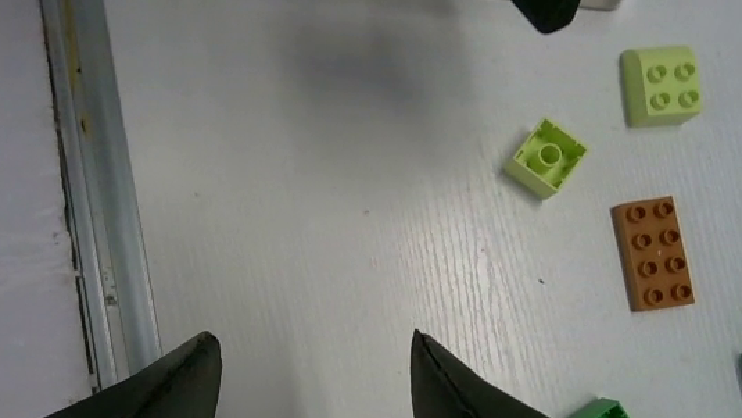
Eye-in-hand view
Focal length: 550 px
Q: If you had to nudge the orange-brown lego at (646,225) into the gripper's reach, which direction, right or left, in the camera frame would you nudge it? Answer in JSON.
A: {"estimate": "left"}
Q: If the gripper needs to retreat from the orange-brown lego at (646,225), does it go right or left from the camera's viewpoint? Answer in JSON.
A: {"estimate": "left"}
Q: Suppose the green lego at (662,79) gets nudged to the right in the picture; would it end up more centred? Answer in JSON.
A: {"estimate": "no"}
